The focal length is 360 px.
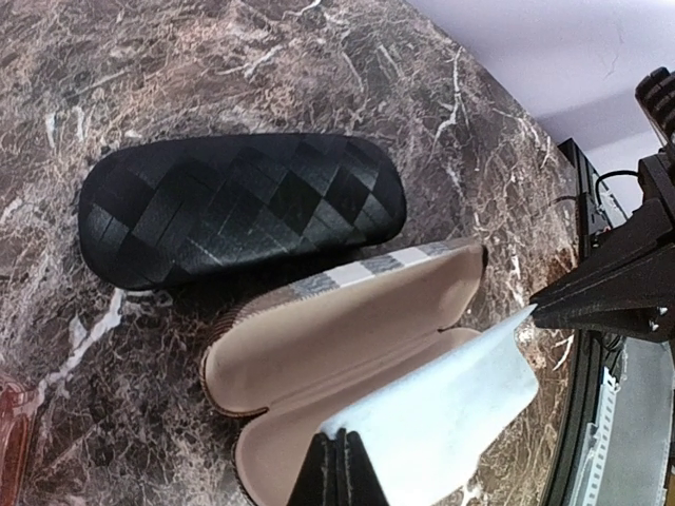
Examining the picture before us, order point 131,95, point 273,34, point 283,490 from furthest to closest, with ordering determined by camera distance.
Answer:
point 273,34 → point 131,95 → point 283,490

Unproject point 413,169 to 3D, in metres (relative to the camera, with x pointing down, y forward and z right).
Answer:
(-0.061, 0.249, 0.061)

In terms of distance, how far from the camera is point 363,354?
0.170 metres

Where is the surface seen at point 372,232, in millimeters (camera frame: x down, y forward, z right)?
(-10, 173, 21)

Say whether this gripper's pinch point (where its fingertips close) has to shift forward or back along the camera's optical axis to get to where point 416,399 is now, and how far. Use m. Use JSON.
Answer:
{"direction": "forward", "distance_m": 0.025}

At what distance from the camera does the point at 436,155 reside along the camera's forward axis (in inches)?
10.48

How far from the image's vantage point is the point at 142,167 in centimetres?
12.5

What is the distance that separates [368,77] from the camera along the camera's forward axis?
0.859ft

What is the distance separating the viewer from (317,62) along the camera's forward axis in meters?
0.242

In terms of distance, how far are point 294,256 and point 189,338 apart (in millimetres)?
60

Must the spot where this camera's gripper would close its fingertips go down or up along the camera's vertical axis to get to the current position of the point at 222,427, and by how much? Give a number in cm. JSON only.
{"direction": "down", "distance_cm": 2.2}

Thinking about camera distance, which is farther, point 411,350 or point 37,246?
point 411,350

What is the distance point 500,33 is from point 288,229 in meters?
0.431

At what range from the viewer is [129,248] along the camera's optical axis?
12.0 cm

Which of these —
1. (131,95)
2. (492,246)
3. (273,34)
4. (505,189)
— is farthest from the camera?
(505,189)

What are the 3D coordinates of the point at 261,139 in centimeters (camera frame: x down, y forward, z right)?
(-5.0, 15.1, -2.9)

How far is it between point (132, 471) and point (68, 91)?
195mm

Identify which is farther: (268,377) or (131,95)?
(131,95)

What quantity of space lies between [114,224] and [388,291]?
0.381ft

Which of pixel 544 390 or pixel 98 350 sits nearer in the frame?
pixel 98 350

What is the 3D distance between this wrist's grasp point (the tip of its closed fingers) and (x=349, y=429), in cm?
0.6

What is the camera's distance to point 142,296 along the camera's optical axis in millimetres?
145

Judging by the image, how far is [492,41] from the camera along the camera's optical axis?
1.276ft

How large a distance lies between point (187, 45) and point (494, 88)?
0.344 meters

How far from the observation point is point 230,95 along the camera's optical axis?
0.650 ft

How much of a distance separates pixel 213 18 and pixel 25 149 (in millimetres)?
157

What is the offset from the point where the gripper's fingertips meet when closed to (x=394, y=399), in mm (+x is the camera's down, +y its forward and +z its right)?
(-7, 18, 19)
